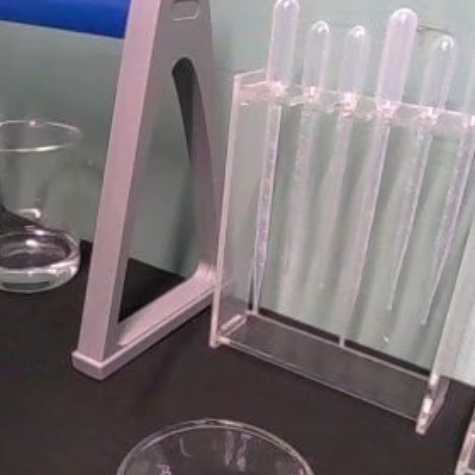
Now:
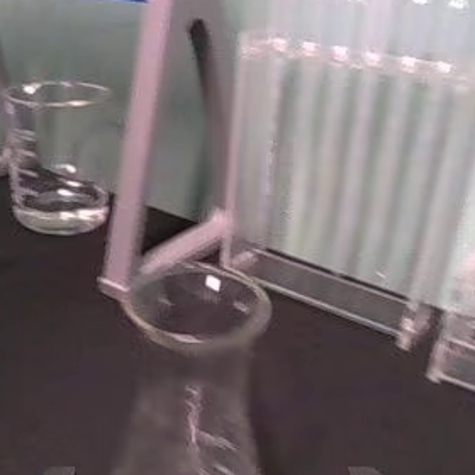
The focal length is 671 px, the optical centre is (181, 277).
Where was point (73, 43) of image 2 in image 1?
[40, 76]
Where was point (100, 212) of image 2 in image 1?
[71, 264]
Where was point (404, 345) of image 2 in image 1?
[420, 427]
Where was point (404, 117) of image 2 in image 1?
[418, 171]
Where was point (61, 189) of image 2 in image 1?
[27, 239]
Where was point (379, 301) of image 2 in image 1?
[389, 374]
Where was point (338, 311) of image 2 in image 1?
[345, 388]
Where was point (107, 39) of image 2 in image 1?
[78, 73]
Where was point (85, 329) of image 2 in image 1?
[56, 419]
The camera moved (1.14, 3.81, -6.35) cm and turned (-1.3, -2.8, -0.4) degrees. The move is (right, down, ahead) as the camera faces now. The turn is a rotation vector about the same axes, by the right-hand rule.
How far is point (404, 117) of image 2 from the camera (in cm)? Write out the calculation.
Same point in image 1: (418, 171)
Lens distortion: small
Without the rotation = (418, 171) rotated by (1.3, 2.8, 0.4) degrees = (457, 155)
Shift in x = 457 - 404 = 53 px
Pixels from centre = 457 - 181 = 276 px
Depth = (focal length × move right - pixels from centre × move ahead) / shift = (671 × 1.14 - 276 × (-6.35)) / 53 = (764.94 - (-1752.6)) / 53 = 2517.54 / 53 = 47.5 cm
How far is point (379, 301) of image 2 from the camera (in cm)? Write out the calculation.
Same point in image 1: (389, 374)
Lens distortion: small
Without the rotation = (389, 374) rotated by (1.3, 2.8, 0.4) degrees = (424, 362)
Shift in y = 362 - 301 = 61 px
Pixels from centre = 362 - 277 = 85 px
Depth = (focal length × move down - pixels from centre × move ahead) / shift = (671 × 3.81 - 85 × (-6.35)) / 61 = (2556.51 - (-539.75)) / 61 = 3096.26 / 61 = 50.8 cm
